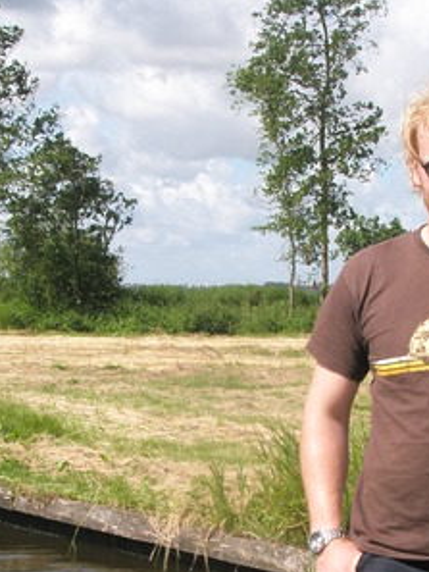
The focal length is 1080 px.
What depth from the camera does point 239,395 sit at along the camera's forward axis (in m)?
14.2

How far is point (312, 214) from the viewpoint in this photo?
29510 mm

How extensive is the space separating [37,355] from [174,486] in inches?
491

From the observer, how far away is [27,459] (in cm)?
963

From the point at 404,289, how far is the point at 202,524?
541cm

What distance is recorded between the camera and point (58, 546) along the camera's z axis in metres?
8.05

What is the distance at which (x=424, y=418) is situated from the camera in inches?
85.6

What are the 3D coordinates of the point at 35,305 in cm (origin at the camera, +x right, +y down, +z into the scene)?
(-509, 56, 3084)

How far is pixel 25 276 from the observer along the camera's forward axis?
31.2 m

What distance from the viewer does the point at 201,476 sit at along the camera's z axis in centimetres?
818

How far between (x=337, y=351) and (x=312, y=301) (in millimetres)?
29664

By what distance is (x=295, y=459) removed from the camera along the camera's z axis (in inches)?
279

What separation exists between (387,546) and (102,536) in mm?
6023

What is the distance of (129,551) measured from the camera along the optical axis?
7.72m

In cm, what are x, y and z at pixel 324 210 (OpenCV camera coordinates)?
(294, -199, 2938)

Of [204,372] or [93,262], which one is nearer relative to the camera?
[204,372]

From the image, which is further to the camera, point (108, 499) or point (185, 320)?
point (185, 320)

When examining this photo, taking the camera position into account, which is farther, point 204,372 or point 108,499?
point 204,372

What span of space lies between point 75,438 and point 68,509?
83.0 inches

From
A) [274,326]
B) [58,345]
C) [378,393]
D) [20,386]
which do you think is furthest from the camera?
[274,326]

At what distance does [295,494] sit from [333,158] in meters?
23.2

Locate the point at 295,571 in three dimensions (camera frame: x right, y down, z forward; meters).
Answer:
(0.51, 1.78, 6.65)

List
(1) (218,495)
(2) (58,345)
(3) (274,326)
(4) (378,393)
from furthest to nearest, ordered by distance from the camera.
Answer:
(3) (274,326)
(2) (58,345)
(1) (218,495)
(4) (378,393)
